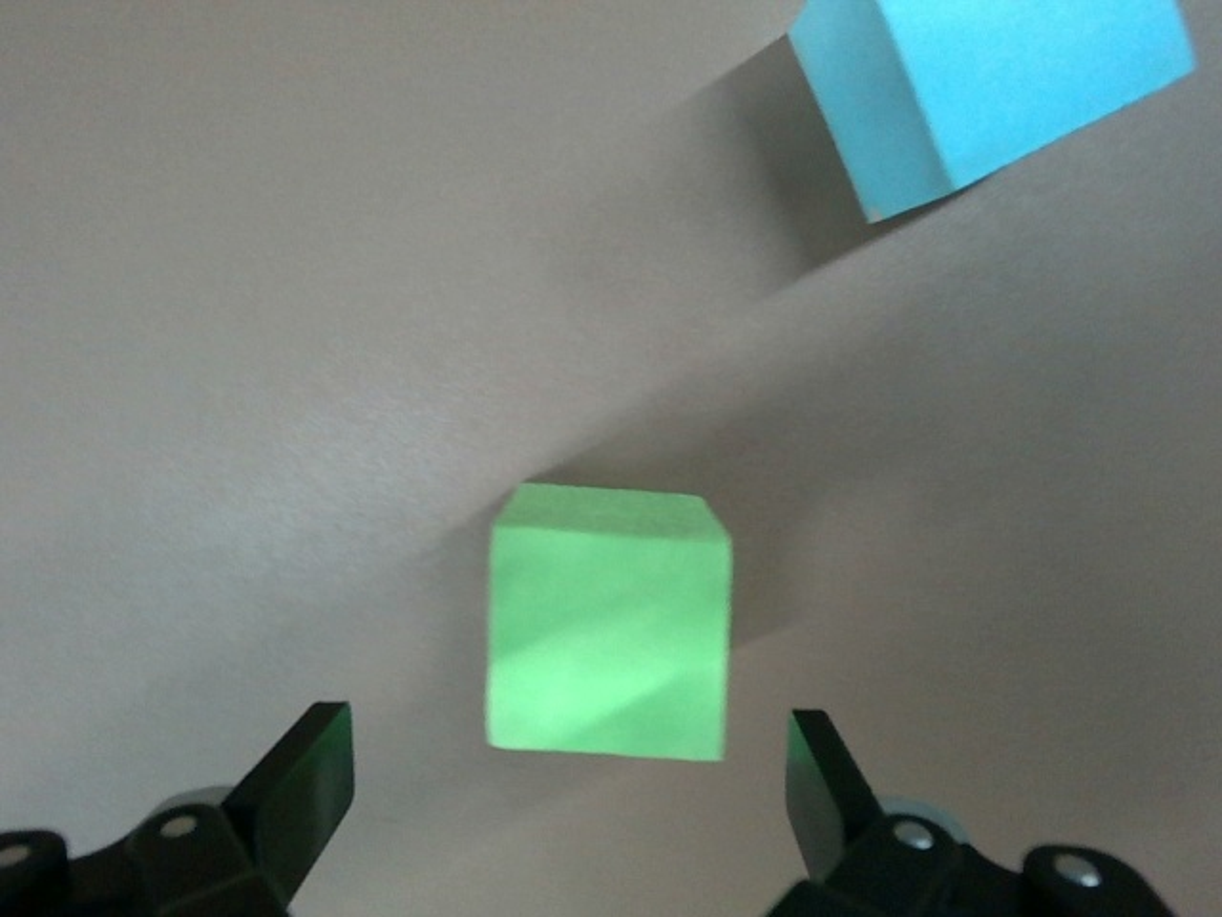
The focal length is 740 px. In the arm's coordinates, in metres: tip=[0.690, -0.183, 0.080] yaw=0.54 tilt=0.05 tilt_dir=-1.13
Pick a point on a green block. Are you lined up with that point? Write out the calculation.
Green block: at (608, 629)
Spot straight below the gripper: (576, 698)
Offset right in the picture ~ 0.009 m
Offset up in the picture ~ 0.018 m
Picture right, in the arm's axes = (cos(yaw), sin(yaw)) = (cos(0.54), sin(0.54)) = (0.858, 0.514)
Picture up, in the arm's axes = (-sin(yaw), cos(yaw)) = (-0.514, 0.858)
Move = offset right * picture right + offset up * picture up = 0.009 * (0.858, 0.514) + 0.018 * (-0.514, 0.858) = (-0.002, 0.020) m
Target = tip + move = (0.690, -0.183) + (-0.002, 0.020) = (0.688, -0.163) m
Length of the move = sqrt((-0.002)**2 + 0.020**2) = 0.02010 m
Lined up (within 0.02 m)? 0.02010 >= 0.02, so no
